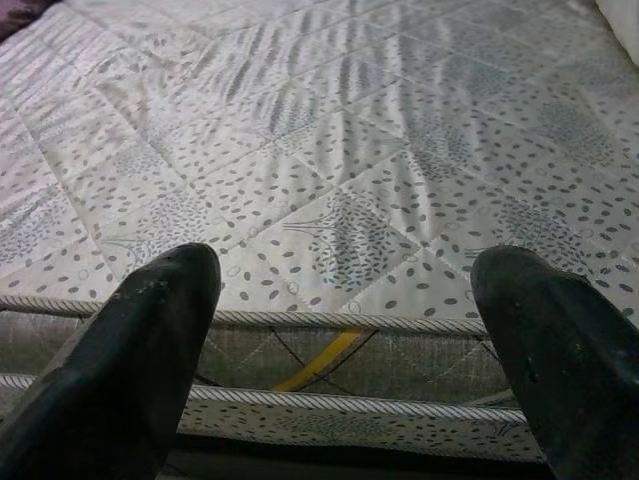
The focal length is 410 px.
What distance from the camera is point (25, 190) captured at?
40.3 cm

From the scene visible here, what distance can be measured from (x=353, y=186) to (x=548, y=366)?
1.001 ft

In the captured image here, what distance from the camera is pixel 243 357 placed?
291 mm

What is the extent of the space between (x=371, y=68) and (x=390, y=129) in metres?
0.138

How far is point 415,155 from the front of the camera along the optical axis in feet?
1.282

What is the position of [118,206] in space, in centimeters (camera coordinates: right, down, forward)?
(-19.0, -3.2, 37.4)

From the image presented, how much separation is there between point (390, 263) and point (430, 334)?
0.200 feet

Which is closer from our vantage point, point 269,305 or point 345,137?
point 269,305

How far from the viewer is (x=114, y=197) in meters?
0.383

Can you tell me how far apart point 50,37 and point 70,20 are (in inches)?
2.87

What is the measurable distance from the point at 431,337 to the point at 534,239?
4.71 inches

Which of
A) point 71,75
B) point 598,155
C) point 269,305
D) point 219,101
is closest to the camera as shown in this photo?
point 269,305

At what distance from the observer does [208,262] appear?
0.317 feet

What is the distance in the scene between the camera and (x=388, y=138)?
1.353 feet

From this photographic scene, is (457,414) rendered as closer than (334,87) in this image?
Yes

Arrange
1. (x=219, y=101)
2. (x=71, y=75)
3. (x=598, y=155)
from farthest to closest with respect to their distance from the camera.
(x=71, y=75) → (x=219, y=101) → (x=598, y=155)

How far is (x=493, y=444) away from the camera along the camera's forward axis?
0.350 m

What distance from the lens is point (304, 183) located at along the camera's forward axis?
374 millimetres

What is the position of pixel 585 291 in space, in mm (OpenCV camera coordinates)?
(45, 9, 70)

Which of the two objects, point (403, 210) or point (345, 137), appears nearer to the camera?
point (403, 210)

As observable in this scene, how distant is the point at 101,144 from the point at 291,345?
33.0cm

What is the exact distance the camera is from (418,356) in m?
0.276

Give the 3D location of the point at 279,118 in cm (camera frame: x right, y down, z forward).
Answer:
(-5.0, -13.5, 45.0)
